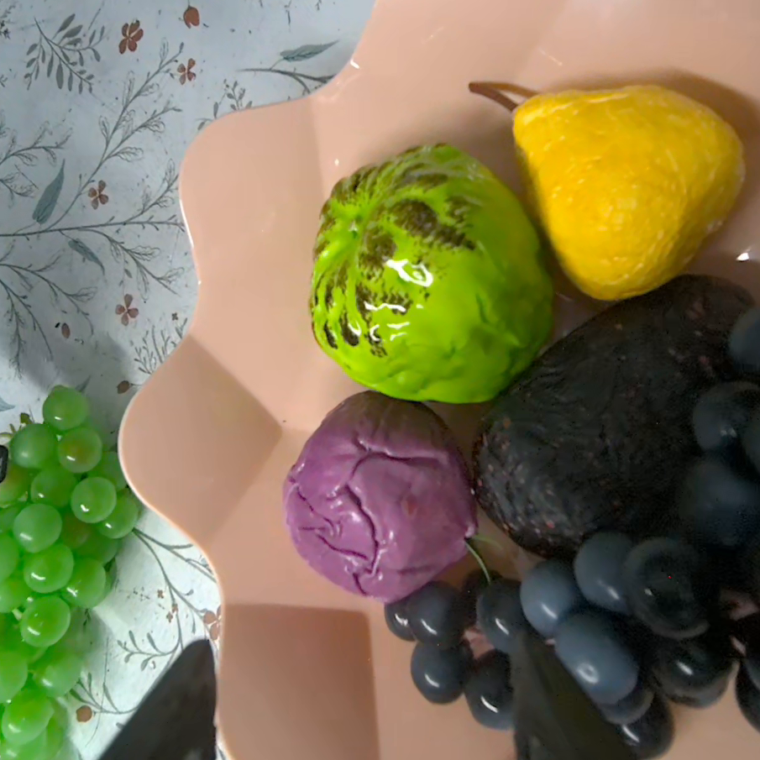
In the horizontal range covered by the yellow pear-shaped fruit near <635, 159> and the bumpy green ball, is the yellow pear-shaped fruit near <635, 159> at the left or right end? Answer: right
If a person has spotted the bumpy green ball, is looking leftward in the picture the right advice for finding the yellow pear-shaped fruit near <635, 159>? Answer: no
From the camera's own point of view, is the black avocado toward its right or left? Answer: right
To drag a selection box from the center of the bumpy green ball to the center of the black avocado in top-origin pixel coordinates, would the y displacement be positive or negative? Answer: positive
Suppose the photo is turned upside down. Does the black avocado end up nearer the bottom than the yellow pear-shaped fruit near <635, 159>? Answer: no
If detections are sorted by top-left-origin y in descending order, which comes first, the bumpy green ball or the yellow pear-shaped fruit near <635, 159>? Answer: the bumpy green ball
